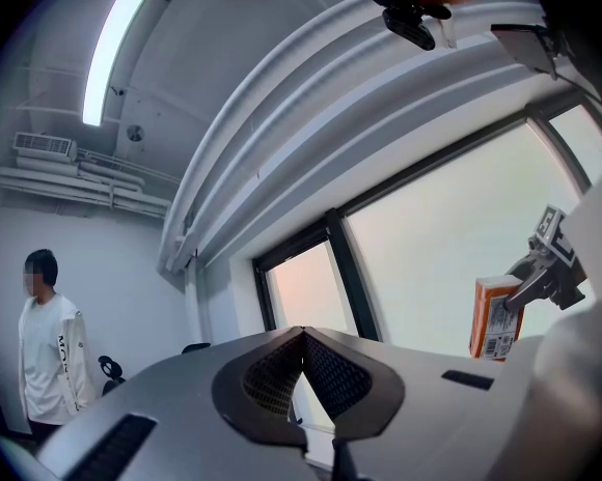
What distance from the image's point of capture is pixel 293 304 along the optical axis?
1.27m

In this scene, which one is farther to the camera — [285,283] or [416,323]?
[285,283]

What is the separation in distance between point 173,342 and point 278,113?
242.2 cm

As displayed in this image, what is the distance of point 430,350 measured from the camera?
62.3 centimetres

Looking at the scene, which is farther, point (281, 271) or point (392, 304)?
point (281, 271)

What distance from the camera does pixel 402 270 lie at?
0.82 m

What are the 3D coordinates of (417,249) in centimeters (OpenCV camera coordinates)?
(67.0, 4.3, 78.1)

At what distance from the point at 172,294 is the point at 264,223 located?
1711 mm

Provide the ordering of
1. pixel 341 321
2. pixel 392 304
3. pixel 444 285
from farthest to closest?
pixel 341 321 → pixel 392 304 → pixel 444 285

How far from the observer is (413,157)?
2.385 feet

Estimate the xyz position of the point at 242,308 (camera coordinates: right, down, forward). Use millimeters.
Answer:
(-504, 579, 1228)

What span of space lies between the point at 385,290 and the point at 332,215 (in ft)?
1.95

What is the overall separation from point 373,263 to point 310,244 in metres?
0.46

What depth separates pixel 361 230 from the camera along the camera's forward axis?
40.00 inches

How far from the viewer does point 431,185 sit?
30.03 inches

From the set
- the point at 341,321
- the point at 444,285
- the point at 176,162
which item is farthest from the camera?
the point at 176,162

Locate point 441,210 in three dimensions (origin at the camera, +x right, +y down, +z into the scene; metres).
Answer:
(0.796, -0.180, 0.715)

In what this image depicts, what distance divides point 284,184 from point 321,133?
0.39 metres

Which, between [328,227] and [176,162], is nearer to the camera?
[328,227]

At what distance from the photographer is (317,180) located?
0.85 meters

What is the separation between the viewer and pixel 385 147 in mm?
630

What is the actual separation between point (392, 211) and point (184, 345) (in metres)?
2.56

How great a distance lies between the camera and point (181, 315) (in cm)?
159.9
